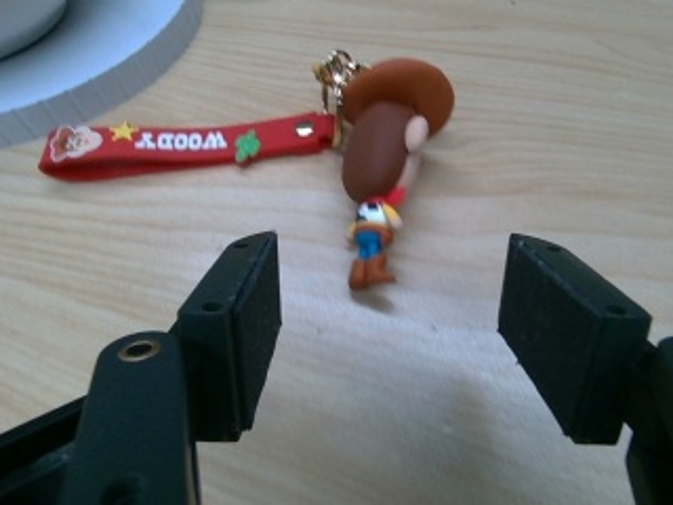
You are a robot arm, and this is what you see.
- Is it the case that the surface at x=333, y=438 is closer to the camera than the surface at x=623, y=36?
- yes
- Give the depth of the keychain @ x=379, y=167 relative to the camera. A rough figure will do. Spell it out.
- fourteen centimetres
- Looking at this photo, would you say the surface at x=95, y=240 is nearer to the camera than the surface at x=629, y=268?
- no
